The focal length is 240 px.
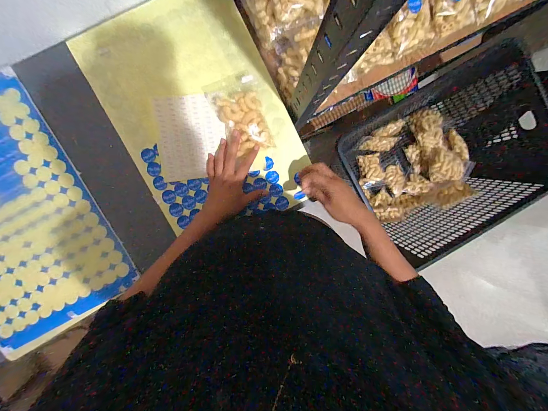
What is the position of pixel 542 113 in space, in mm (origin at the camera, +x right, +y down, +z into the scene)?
(714, -244, 627)

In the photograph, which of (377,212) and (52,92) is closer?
(52,92)

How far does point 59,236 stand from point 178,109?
34.6 cm

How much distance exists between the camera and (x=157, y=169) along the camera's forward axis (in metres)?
0.470

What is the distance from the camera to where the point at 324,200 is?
1.407 feet

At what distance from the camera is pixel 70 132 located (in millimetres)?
452

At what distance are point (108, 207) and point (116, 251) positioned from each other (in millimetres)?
90

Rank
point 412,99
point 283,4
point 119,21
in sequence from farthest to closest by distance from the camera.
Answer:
1. point 412,99
2. point 119,21
3. point 283,4

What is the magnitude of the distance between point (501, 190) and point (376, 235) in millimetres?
572

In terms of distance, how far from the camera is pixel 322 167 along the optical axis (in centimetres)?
43.6

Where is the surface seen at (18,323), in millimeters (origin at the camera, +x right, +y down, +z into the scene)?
(-507, 234, 468)

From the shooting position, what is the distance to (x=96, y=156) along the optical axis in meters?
0.469

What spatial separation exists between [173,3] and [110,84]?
19.1cm

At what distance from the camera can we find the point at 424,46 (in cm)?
49.4

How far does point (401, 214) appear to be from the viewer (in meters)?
0.807

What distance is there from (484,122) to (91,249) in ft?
3.763

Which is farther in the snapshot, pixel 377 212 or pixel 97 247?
pixel 377 212

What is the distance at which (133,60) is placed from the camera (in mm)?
448

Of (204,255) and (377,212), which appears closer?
(204,255)

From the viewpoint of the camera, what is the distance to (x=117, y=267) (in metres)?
0.482

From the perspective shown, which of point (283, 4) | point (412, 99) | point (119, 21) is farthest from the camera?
point (412, 99)

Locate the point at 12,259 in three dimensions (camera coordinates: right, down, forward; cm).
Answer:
(-50.9, 10.4, 46.0)

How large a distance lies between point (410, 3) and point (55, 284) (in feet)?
2.800
